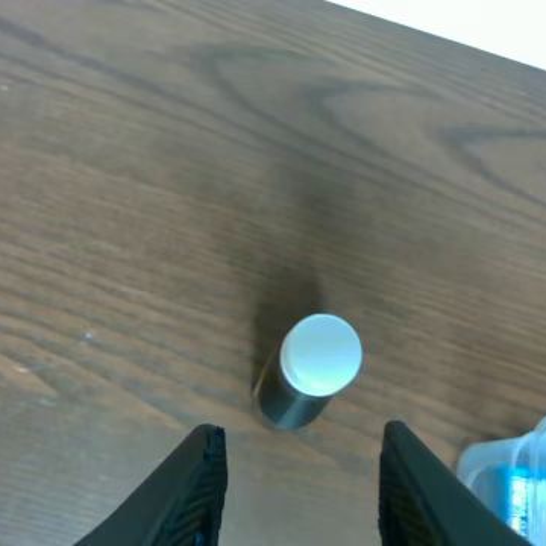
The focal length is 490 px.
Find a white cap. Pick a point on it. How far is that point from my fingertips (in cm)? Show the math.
Where the fingertips would meet: pixel (285, 448), depth: about 9.5 cm
White cap: pixel (322, 343), depth: about 18.8 cm
Ahead = object depth - fingertip depth = 18.8 - 9.5 = 9.3 cm
Right of the fingertips: about 1.3 cm
Down from the fingertips: about -0.7 cm
Straight-line distance = sqrt(ahead^2 + right^2 + down^2) = sqrt(9.3^2 + 1.3^2 + (-0.7)^2) = 9.4 cm
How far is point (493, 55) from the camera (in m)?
0.410
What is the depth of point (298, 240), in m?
0.324
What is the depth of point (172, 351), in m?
0.286
